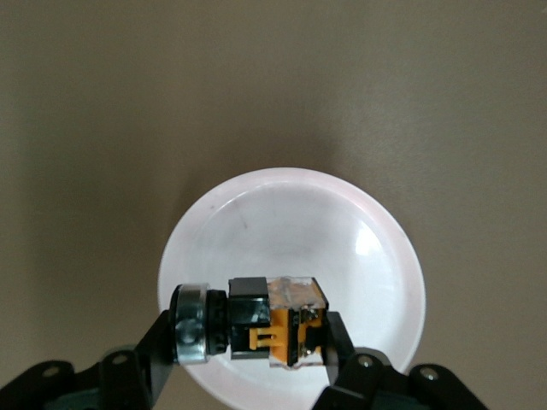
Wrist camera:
the plate @ [342, 231] camera range: 230 millimetres.
range the spot at [214, 315] to the orange switch @ [256, 332]: 19 millimetres.
the spot at [493, 155] camera range: 217 millimetres.
front-most of the spot at [331, 68], the orange switch @ [256, 332]: The orange switch @ [256, 332].
extra camera distance the spot at [17, 115] compared to the spot at [214, 315]: 120 millimetres.
